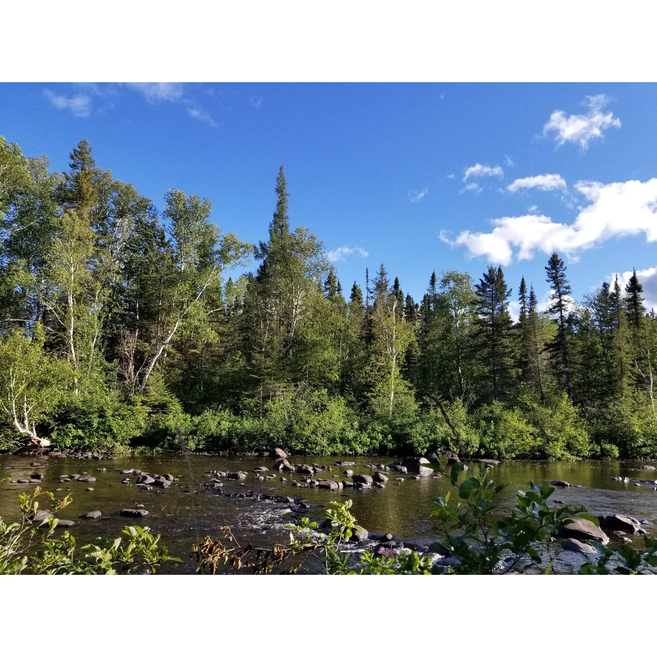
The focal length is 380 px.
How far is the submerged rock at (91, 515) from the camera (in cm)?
648.8
